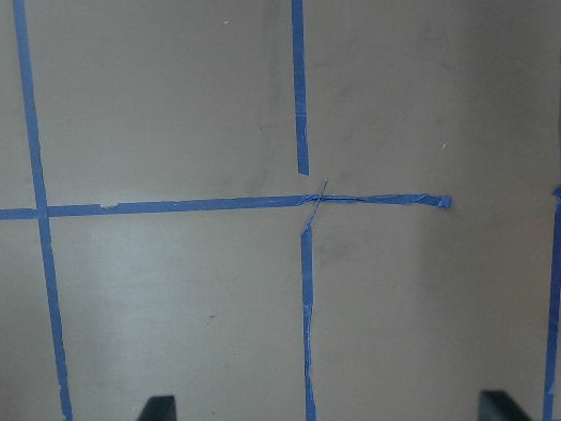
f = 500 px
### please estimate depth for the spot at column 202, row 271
0.475m

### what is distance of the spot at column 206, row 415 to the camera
0.497m

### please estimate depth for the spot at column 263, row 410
0.496m

